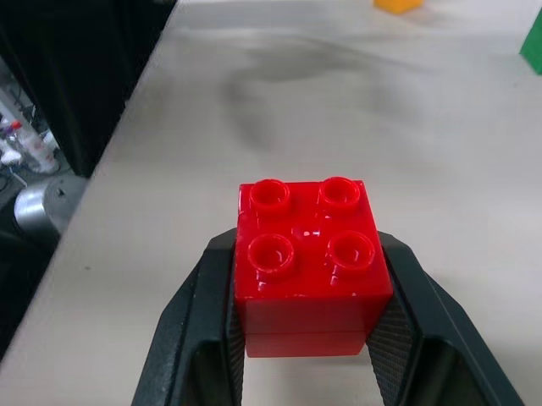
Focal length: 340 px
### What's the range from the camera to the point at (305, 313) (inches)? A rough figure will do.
The point at (305, 313) sits about 3 inches away.

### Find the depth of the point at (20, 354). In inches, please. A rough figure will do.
5 inches.

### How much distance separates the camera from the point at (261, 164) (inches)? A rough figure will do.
Approximately 7 inches.

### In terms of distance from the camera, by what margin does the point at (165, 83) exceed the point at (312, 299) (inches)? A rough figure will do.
About 7 inches further away.

